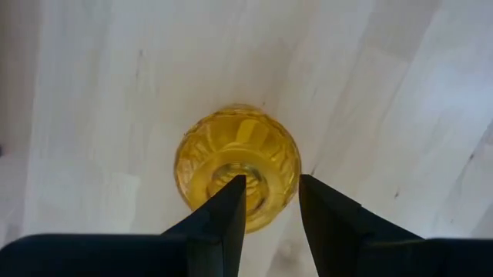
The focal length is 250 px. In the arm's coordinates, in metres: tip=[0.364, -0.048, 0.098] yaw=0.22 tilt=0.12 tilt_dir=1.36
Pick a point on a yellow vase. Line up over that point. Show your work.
Yellow vase: pixel (239, 142)
Spot straight below the gripper: (264, 163)
Error right in the picture ≈ -0.014 m
Error up in the picture ≈ 0.011 m
Picture right, in the arm's axes = (cos(yaw), sin(yaw)) = (cos(0.22), sin(0.22)) = (0.976, 0.218)
Picture up, in the arm's axes = (-sin(yaw), cos(yaw)) = (-0.218, 0.976)
Move = error right × picture right + error up × picture up = -0.014 × (0.976, 0.218) + 0.011 × (-0.218, 0.976) = (-0.016, 0.008) m
Target = tip + move = (0.364, -0.048) + (-0.016, 0.008) = (0.348, -0.040) m
Length of the move = √((-0.016)² + 0.008²) = 0.018 m
Already lined up (within 0.02 m)? 0.018 < 0.02, so yes
